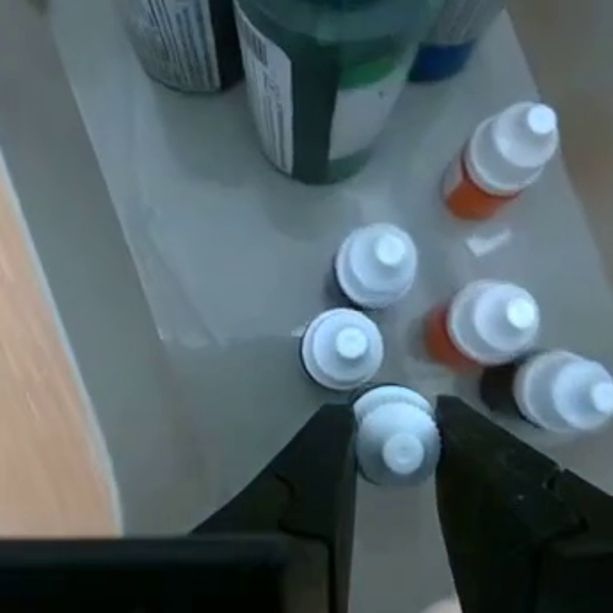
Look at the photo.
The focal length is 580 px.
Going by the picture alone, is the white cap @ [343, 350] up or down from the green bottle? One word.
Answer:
down
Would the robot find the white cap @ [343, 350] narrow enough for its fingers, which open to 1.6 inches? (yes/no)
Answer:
Yes
